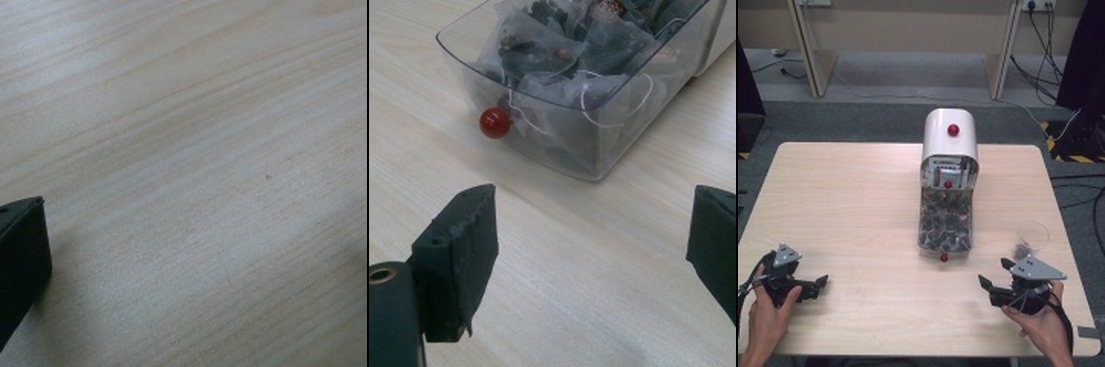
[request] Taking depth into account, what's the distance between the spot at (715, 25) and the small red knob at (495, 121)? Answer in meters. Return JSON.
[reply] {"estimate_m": 0.159}
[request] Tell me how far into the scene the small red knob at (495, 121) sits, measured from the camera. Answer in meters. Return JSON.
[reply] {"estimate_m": 0.185}
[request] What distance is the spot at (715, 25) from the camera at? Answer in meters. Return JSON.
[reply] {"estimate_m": 0.214}
